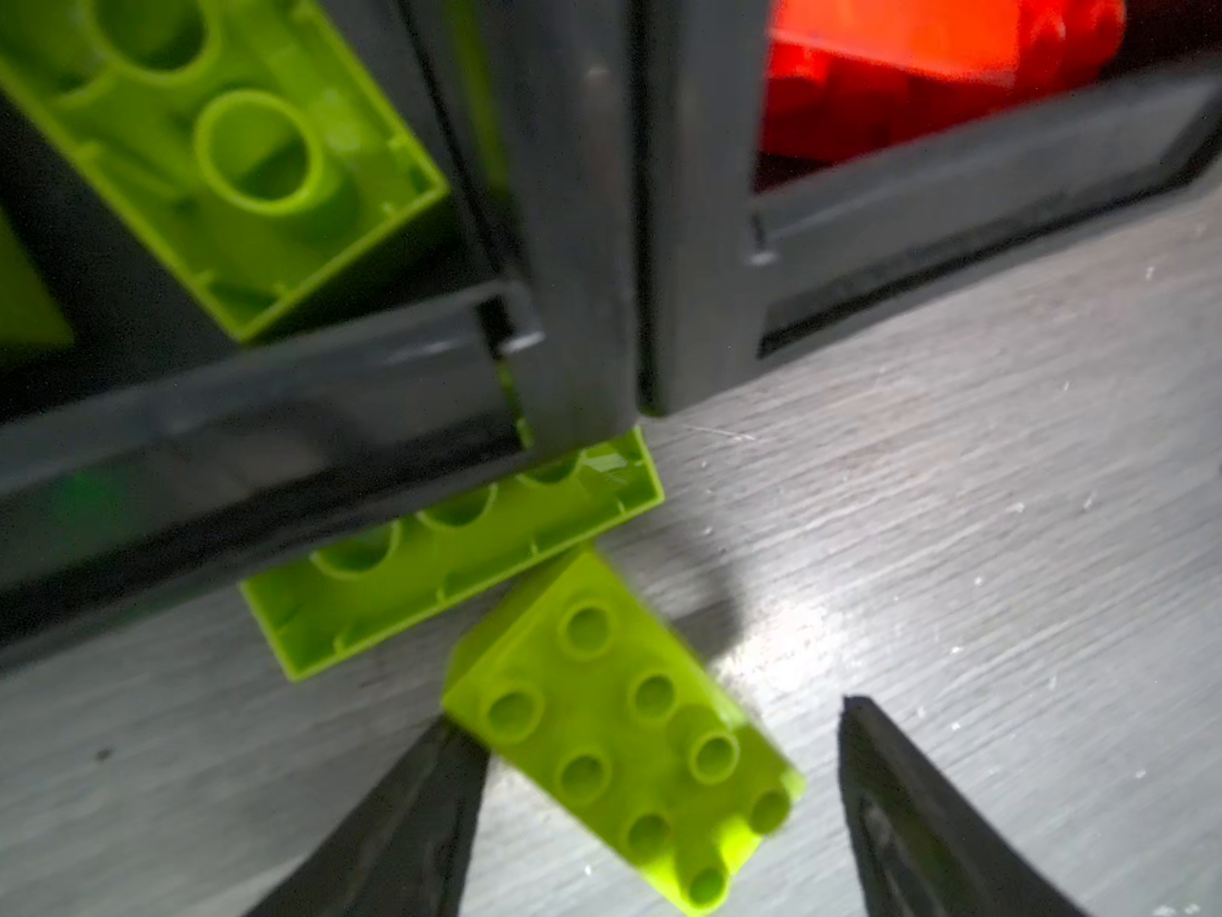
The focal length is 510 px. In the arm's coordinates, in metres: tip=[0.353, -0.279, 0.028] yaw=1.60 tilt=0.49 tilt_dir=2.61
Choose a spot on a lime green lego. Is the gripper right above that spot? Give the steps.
Lime green lego: at (619, 737)
Going straight down, the gripper lands at: (649, 735)
Error right in the picture ~ -0.008 m
Error up in the picture ~ 0.005 m
Picture right, in the arm's axes = (cos(yaw), sin(yaw)) = (cos(1.60), sin(1.60)) = (-0.029, 1.000)
Picture up, in the arm's axes = (-sin(yaw), cos(yaw)) = (-1.000, -0.029)
Move = error right * picture right + error up * picture up = -0.008 * (-0.029, 1.000) + 0.005 * (-1.000, -0.029) = (-0.005, -0.008) m
New position = tip + move = (0.353, -0.279) + (-0.005, -0.008) = (0.348, -0.287) m
Distance to move = sqrt((-0.005)**2 + (-0.008)**2) = 0.009 m
Lined up (within 0.02 m)? 0.009 < 0.02, so yes
